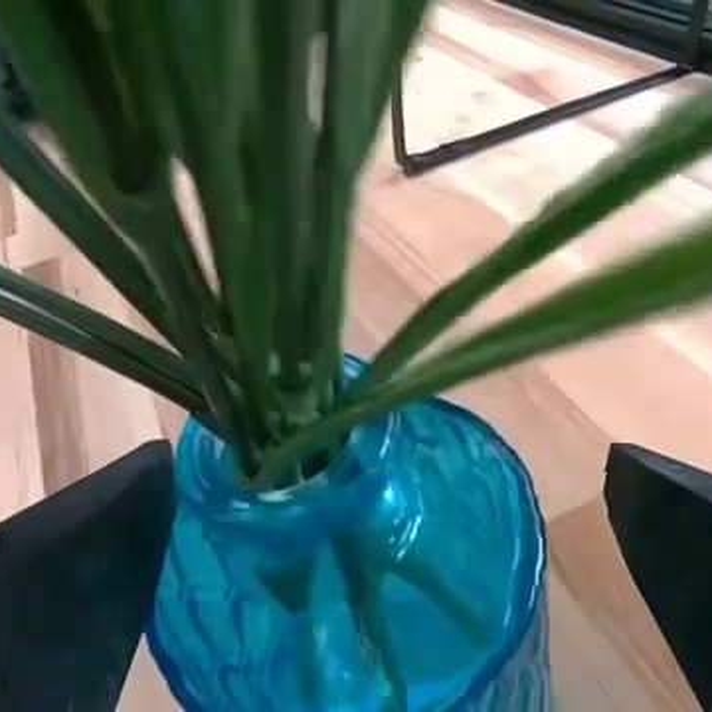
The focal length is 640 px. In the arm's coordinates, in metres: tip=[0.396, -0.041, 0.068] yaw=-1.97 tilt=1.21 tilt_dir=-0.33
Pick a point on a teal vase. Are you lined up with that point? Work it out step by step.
Teal vase: at (353, 586)
Spot straight below the gripper: (402, 466)
Error right in the picture: about -0.009 m
Error up in the picture: about -0.021 m
Picture right, in the arm's axes = (cos(yaw), sin(yaw)) = (cos(-1.97), sin(-1.97)) = (-0.389, -0.921)
Picture up, in the arm's axes = (-sin(yaw), cos(yaw)) = (0.921, -0.389)
Move = error right * picture right + error up * picture up = -0.009 * (-0.389, -0.921) + (-0.021) * (0.921, -0.389) = (-0.016, 0.016) m
Goal = tip + move = (0.396, -0.041) + (-0.016, 0.016) = (0.380, -0.025) m
Distance to move = sqrt((-0.016)^2 + 0.016^2) = 0.023 m
Lined up (within 0.02 m)? 0.023 >= 0.02, so no
